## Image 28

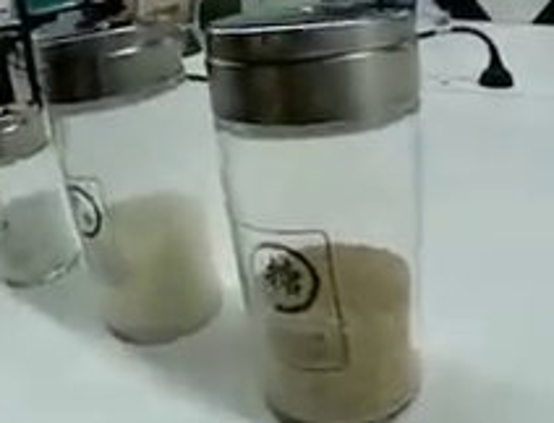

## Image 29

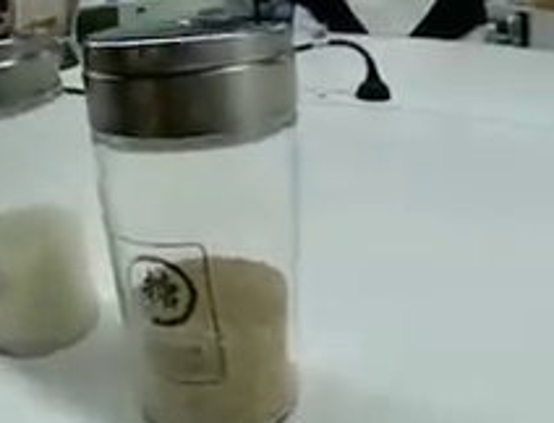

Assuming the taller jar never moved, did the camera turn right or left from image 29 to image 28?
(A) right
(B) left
B

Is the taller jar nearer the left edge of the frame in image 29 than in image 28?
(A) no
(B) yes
B

